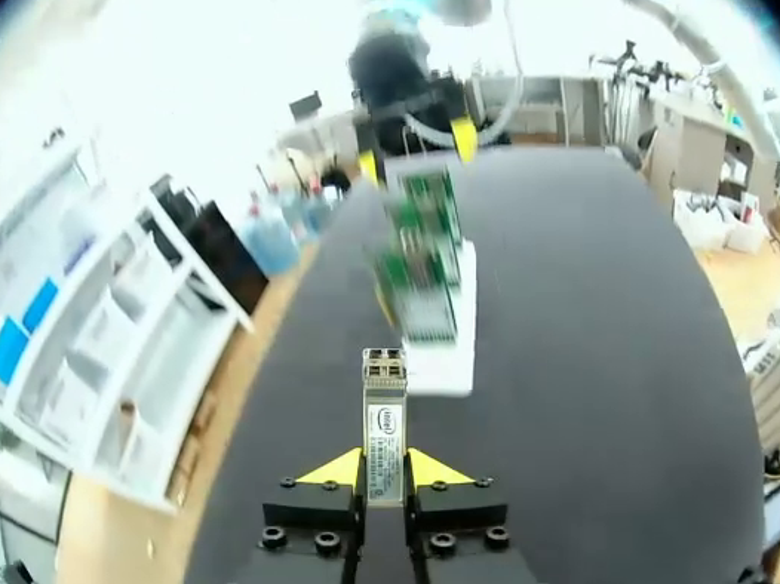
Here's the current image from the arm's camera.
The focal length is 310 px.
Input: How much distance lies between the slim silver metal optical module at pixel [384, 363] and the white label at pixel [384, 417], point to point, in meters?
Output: 0.018 meters
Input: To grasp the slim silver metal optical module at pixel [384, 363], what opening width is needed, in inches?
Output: 0.6 inches
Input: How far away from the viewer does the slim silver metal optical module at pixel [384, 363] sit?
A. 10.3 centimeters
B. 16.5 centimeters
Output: A
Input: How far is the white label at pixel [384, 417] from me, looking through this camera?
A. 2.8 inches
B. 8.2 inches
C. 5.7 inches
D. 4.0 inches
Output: D
